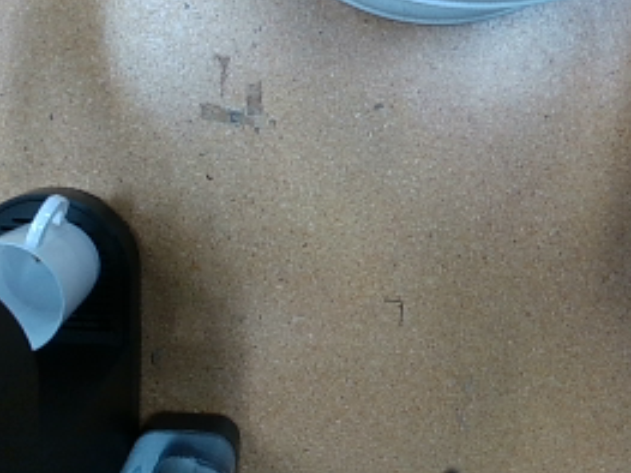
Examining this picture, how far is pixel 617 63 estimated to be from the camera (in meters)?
0.513

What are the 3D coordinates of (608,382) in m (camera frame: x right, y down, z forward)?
(0.225, 0.113, 0.569)

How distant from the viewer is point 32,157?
0.539 m

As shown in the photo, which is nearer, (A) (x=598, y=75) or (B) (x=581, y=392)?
(A) (x=598, y=75)

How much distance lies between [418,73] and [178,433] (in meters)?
0.319

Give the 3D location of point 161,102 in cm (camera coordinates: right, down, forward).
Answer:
(-11.0, -9.7, 52.7)

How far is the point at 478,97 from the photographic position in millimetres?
521

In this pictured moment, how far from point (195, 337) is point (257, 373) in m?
0.056

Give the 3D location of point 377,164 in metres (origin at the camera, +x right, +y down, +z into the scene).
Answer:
(0.046, -0.053, 0.534)

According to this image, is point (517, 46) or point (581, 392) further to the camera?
point (581, 392)

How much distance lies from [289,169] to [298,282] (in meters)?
0.087

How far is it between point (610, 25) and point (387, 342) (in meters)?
0.278

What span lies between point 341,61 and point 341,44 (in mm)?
11

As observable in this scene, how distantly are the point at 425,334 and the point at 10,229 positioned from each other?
1.027 feet

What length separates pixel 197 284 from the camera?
559mm

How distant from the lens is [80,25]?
0.516m

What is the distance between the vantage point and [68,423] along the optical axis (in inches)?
17.65

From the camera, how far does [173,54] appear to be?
1.703 ft

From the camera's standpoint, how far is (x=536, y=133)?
526 mm

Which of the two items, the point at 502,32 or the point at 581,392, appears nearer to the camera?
the point at 502,32

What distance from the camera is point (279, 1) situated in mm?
509
